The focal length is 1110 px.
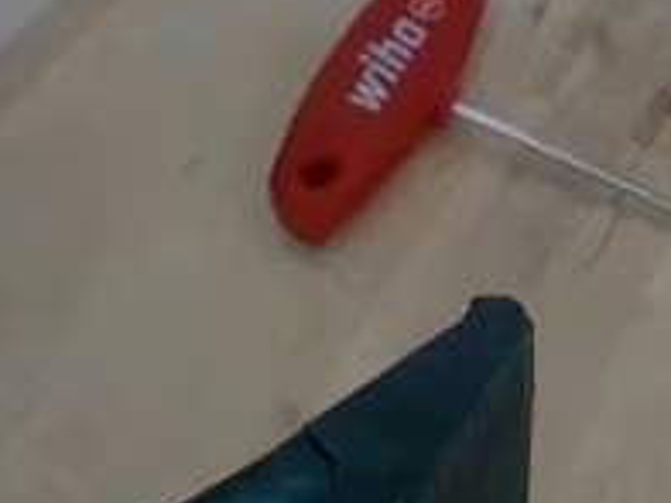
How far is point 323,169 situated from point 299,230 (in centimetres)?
1.4

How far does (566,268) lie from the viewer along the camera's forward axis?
8.78 inches

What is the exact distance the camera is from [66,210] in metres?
0.237

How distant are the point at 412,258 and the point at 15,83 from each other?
0.093 m

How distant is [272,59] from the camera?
0.827 feet

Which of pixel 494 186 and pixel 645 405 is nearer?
pixel 645 405

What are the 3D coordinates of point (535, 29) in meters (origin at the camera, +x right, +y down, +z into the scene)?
(0.046, -0.052, 0.253)

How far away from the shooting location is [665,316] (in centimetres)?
21.6

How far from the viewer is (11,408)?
0.714ft

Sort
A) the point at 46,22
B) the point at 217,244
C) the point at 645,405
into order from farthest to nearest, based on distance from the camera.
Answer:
the point at 46,22 → the point at 217,244 → the point at 645,405

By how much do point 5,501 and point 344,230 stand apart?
7.5 cm

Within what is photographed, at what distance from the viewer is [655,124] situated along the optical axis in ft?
0.781

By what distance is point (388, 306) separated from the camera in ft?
0.727

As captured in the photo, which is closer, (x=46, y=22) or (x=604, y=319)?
(x=604, y=319)

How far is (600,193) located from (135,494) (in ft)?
0.348

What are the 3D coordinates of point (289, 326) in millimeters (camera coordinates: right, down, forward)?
(-8, 14, 221)

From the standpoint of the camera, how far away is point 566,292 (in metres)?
0.220

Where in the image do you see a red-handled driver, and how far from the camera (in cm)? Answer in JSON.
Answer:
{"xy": [381, 90], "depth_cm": 22.8}
